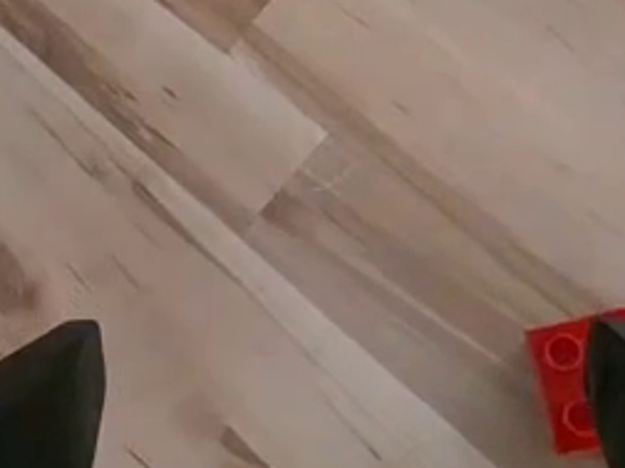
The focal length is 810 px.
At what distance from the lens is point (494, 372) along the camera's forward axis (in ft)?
0.742

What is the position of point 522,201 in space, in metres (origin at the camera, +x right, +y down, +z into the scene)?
(0.060, -0.009, 0.236)

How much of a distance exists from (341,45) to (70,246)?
0.114m

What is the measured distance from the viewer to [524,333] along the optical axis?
0.742 ft

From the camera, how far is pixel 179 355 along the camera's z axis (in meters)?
0.252

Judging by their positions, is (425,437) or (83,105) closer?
(425,437)

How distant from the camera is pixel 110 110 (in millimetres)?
282

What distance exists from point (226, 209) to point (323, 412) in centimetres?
7.2

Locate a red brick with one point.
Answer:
(571,377)

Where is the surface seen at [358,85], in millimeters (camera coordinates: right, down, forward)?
(14, -48, 259)

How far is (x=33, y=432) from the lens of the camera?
82 mm

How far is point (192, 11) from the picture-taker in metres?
0.284

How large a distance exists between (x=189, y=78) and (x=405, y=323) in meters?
0.114

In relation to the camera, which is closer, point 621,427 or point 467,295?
point 621,427

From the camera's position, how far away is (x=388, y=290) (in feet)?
0.786

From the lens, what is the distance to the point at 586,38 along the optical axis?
0.799 feet

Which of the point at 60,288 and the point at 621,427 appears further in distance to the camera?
the point at 60,288

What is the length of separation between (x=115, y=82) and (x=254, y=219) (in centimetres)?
7.7
